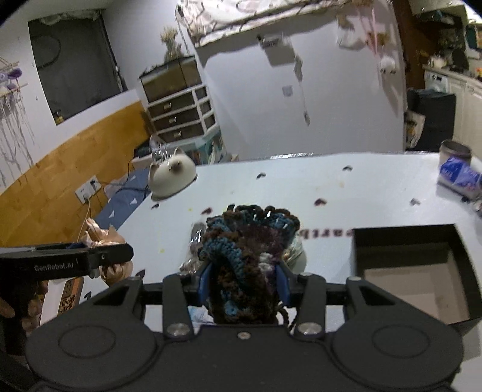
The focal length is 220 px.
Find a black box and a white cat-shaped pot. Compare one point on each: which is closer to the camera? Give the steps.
Black box: pixel (422, 264), depth ≈ 28.3 cm
White cat-shaped pot: pixel (169, 176), depth ≈ 68.8 cm
Comparison: 28.3 < 68.8
Closer: black box
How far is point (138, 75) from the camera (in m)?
1.245
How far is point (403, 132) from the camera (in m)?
1.001
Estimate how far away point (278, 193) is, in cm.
57.1
